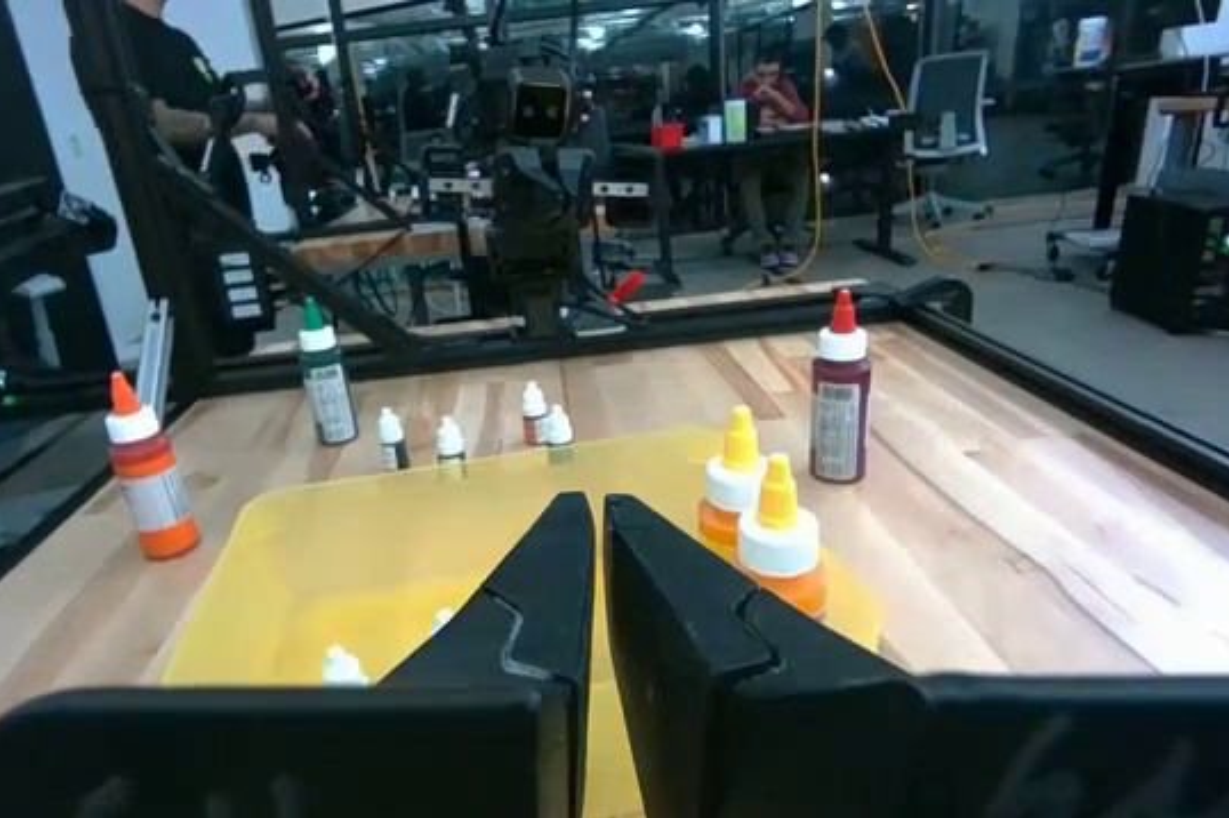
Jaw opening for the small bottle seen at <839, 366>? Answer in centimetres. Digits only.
3.3

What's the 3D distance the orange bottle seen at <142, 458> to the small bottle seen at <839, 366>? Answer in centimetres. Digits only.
42.1

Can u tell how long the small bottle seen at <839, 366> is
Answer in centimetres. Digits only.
11.8

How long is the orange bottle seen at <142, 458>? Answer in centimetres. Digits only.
11.9

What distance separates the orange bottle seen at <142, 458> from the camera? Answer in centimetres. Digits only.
44.4

